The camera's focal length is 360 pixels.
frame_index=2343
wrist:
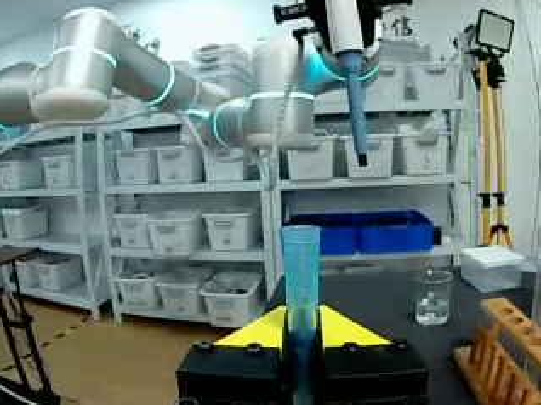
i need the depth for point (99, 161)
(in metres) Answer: 2.27
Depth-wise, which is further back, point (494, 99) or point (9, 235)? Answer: point (9, 235)
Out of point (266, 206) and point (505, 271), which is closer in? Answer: point (505, 271)
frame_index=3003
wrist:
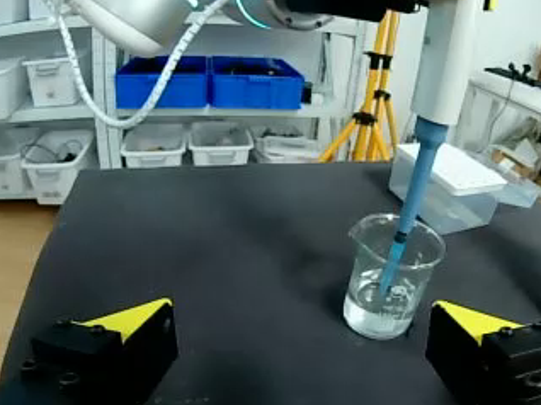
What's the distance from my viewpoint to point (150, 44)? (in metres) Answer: 0.32
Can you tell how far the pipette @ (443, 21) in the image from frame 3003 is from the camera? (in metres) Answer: 0.16
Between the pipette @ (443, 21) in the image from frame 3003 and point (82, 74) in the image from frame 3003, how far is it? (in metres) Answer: 1.71
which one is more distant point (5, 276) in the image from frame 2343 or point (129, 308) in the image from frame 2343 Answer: point (5, 276) in the image from frame 2343
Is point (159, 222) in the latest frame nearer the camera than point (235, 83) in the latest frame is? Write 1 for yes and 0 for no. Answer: 1
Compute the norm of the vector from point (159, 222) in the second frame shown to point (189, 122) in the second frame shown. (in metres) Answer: 1.65
